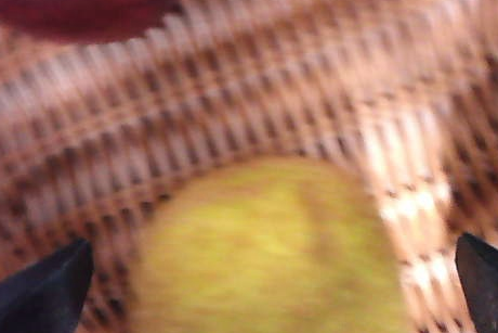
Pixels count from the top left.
Query: what is distance of the yellow-brown fruit at 274,278 to the camera
[mm]
Result: about 86 mm
